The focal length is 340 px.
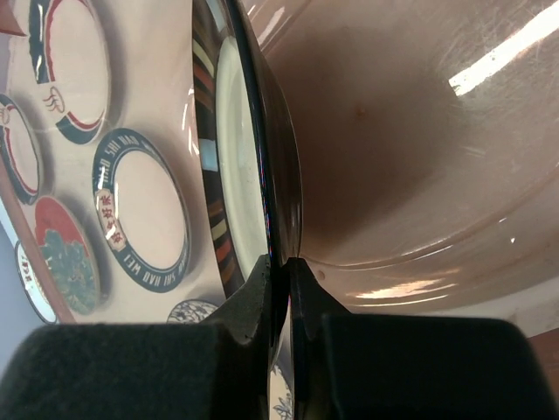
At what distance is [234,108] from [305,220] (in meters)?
0.099

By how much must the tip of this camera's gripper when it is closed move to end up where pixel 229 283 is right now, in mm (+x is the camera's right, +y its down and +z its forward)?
(-39, 30, 113)

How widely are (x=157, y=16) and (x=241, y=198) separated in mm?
209

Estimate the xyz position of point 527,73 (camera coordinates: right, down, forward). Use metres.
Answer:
(0.122, -0.070, 0.171)

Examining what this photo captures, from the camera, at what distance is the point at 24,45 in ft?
1.718

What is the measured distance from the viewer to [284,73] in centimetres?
25.2

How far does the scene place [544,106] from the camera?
0.557 feet

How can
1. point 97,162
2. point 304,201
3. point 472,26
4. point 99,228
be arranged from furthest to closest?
1. point 99,228
2. point 97,162
3. point 304,201
4. point 472,26

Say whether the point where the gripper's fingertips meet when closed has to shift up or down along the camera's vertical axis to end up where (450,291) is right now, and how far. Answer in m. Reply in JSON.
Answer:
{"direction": "down", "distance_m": 0.028}

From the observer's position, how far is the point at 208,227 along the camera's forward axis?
0.356m

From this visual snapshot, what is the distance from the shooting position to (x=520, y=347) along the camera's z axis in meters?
0.033

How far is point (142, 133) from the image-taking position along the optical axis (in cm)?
38.7

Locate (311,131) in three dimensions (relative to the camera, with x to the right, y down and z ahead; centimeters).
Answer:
(2.0, -5.9, 25.0)

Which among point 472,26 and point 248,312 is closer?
point 248,312

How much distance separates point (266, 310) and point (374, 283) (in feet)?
0.576

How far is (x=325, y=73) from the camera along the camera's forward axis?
9.19 inches

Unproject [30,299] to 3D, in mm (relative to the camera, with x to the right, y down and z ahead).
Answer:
(-625, 215, 838)

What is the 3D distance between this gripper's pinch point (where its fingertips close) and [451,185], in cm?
12.3

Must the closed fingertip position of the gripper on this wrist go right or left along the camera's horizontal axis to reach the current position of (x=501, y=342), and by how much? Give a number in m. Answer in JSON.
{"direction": "right", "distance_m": 0.023}

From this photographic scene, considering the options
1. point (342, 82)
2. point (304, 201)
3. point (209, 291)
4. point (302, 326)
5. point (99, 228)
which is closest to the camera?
point (302, 326)

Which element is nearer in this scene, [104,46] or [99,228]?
[104,46]

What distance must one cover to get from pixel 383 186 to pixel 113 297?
1.611ft

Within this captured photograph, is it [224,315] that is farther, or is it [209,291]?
[209,291]

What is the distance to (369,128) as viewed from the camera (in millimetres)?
225

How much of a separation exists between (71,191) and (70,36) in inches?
9.16

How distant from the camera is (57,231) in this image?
0.613 m

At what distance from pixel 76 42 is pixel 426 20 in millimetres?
423
